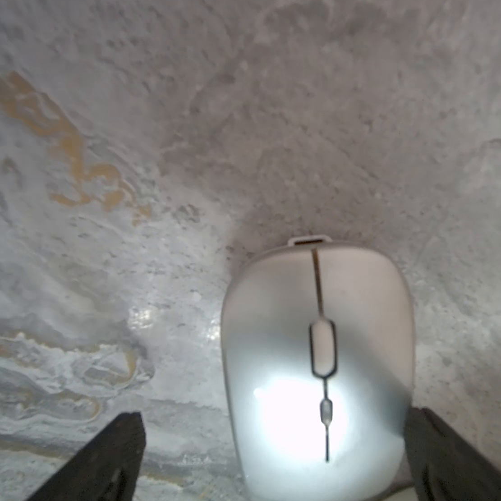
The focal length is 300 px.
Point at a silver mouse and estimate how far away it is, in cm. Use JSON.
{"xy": [319, 309], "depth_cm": 8.2}
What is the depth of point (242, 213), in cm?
8.8
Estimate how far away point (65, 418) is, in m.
0.117
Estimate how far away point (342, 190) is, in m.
0.087
